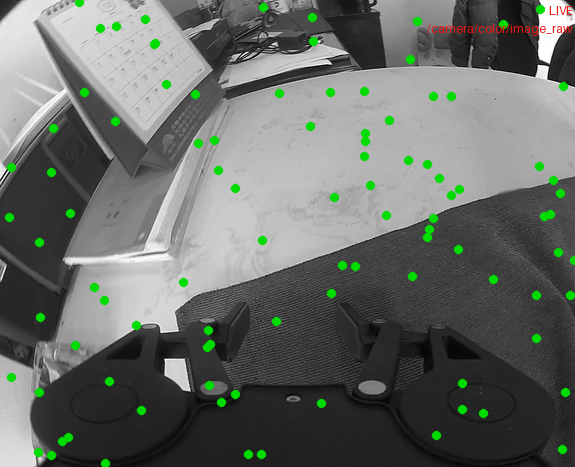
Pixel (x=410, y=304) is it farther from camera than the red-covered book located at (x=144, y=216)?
Nope.
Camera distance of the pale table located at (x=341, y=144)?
0.255m.
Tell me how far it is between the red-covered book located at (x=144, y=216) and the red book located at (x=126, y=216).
0.034m.
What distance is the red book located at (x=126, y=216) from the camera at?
0.243m.
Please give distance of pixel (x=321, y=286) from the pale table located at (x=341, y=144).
0.158m.
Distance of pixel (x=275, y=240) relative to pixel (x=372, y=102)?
0.217m.
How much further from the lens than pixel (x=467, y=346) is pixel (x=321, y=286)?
0.097m.
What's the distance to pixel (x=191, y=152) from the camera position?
0.269m.
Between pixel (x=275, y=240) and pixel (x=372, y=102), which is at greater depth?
Pixel (x=372, y=102).
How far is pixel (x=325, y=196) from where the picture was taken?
0.223m.
